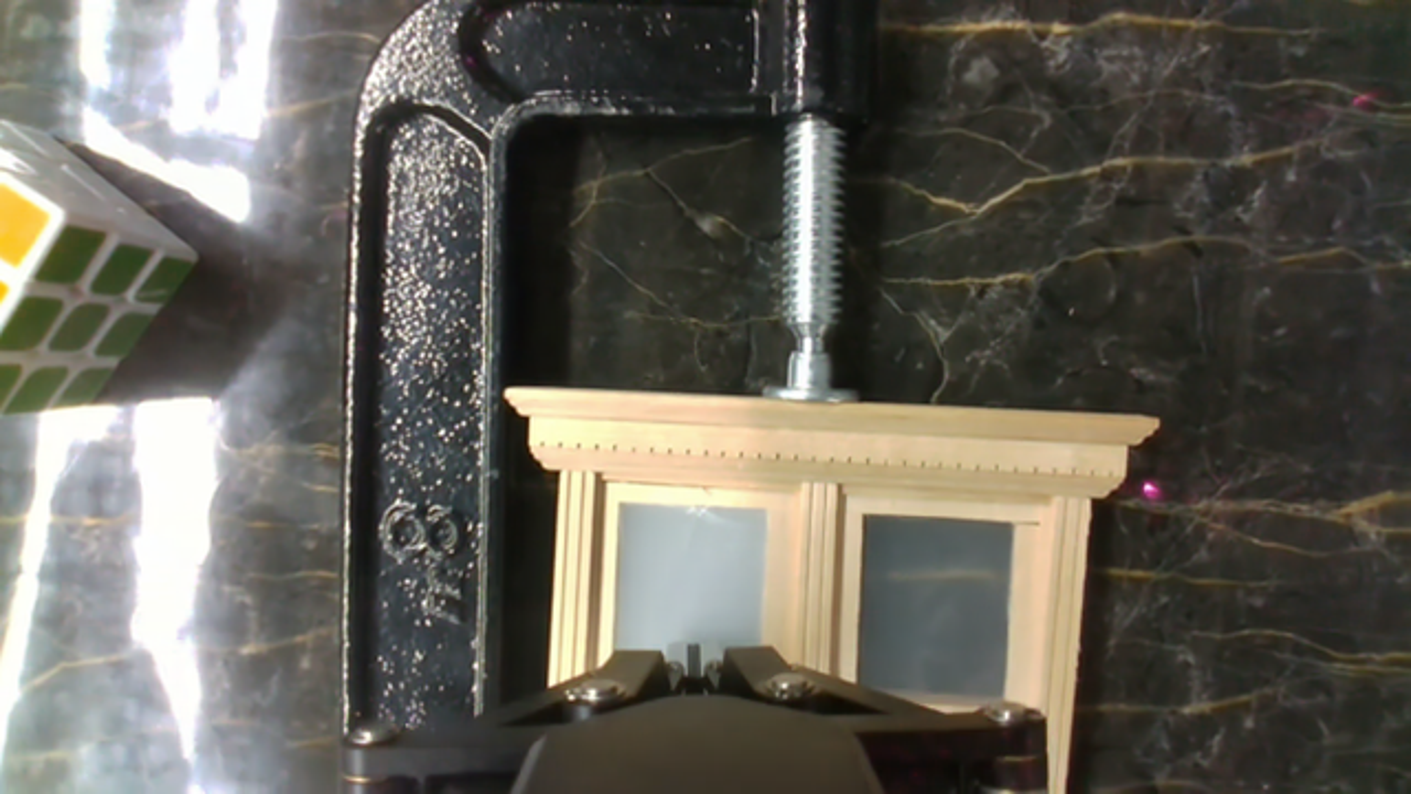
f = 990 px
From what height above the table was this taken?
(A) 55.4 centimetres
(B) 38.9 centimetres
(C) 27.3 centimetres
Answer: (C)
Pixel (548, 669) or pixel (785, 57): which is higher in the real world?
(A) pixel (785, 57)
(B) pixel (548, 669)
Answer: (A)
